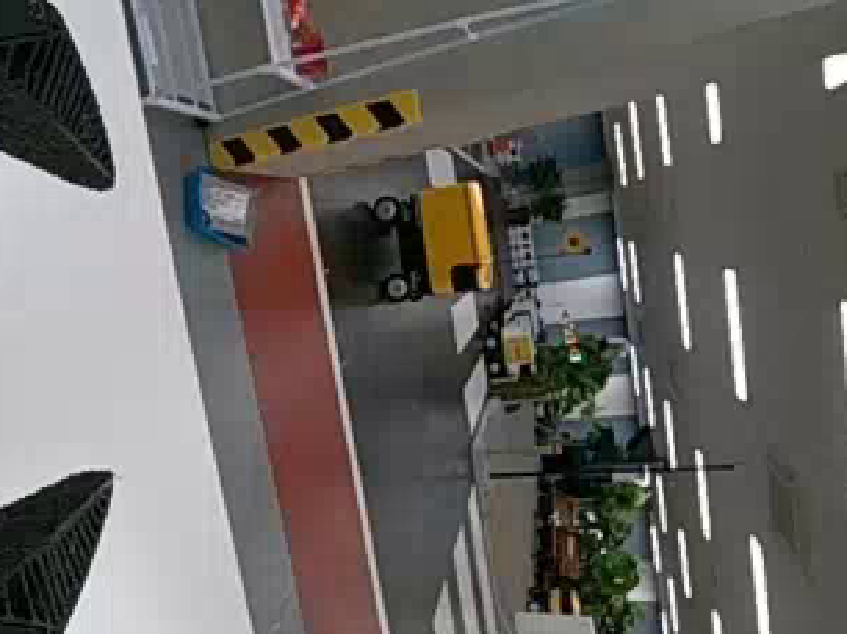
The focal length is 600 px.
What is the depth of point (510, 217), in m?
11.997
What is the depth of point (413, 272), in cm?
417.7
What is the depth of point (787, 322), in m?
4.362
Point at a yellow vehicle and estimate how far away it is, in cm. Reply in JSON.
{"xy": [438, 222], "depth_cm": 401.0}
